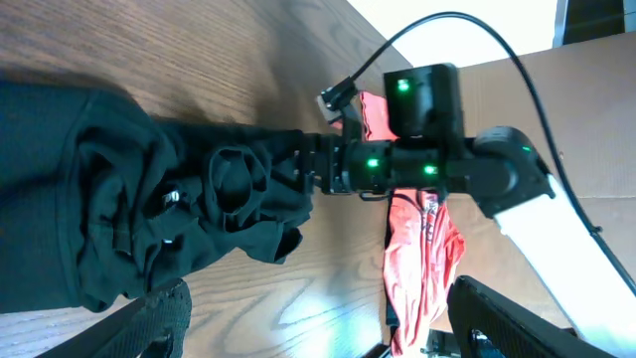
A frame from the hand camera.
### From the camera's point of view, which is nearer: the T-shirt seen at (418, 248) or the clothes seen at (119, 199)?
Should be the clothes.

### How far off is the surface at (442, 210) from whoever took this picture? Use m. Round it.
It's about 0.96 m away.

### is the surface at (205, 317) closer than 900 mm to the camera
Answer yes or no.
Yes

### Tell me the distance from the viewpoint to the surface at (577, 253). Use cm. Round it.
Approximately 27 cm.

